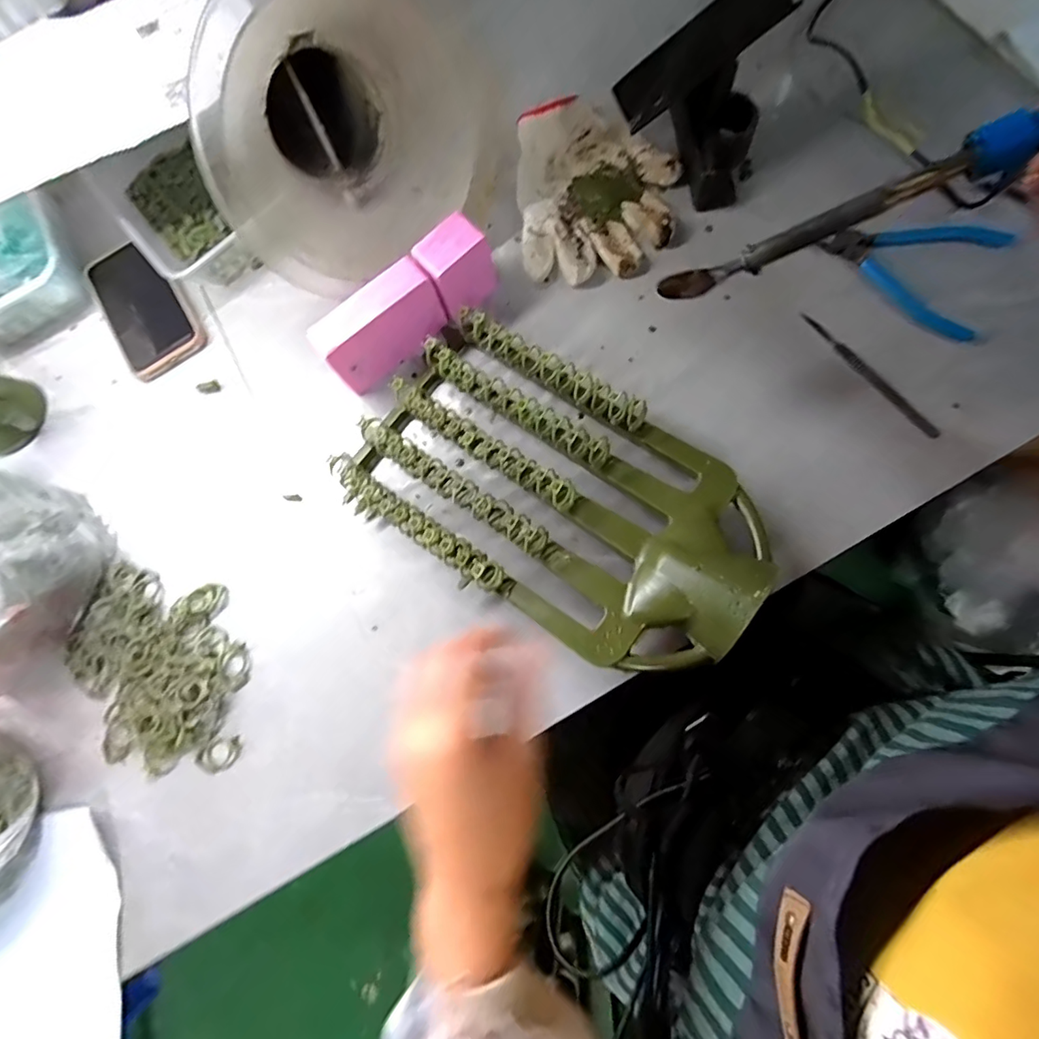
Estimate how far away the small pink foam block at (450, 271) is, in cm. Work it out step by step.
Endpoints: (436, 226), (483, 303)
Physical span: about 7.9 cm
Span in pixels = sqrt((483 - 436)^2 + (303 - 226)^2) = 90 px
Focal length: about 520 px
Distance from the camera = focal length * physical span / span in pixels = 520 * 7.9 / 90 = 45.6 cm
